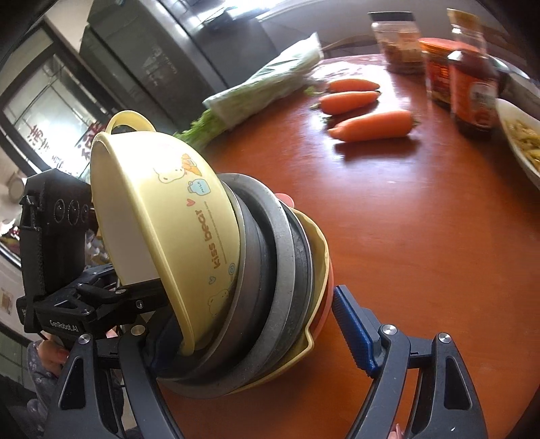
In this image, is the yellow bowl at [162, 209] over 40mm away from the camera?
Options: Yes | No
Yes

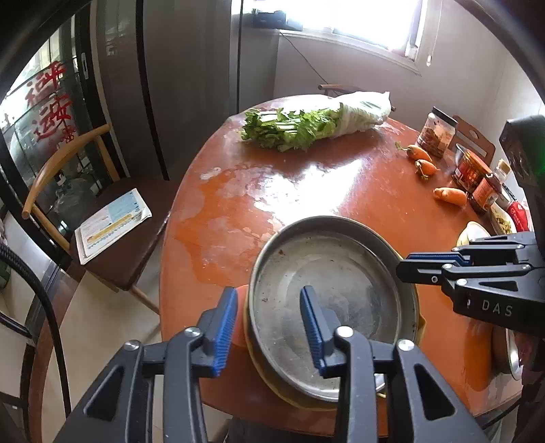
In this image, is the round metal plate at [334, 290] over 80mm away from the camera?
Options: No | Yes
Yes

